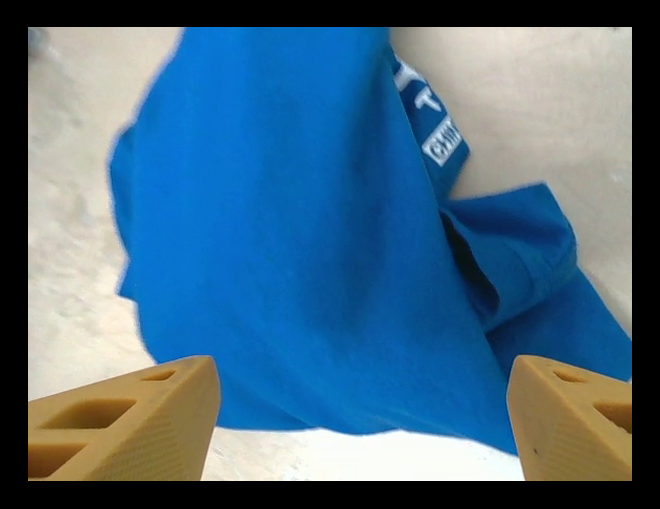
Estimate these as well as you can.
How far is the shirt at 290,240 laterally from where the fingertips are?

0.029 meters left or so.

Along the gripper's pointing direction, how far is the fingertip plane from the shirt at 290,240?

About 0.074 meters along the axis.

